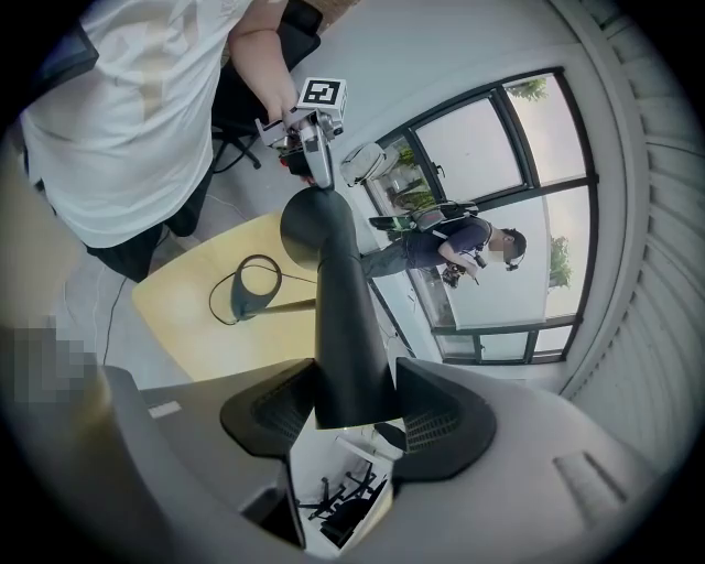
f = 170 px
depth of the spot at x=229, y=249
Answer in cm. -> The spot at x=229, y=249 sits about 42.9cm away.
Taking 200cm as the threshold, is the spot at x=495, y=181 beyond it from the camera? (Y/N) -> N
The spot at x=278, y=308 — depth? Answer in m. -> Around 0.221m.
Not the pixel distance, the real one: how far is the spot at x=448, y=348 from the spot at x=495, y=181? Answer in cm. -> 265.4cm or so.
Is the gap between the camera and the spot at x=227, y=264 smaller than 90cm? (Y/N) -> Y
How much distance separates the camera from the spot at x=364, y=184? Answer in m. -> The spot at x=364, y=184 sits about 1.612m away.
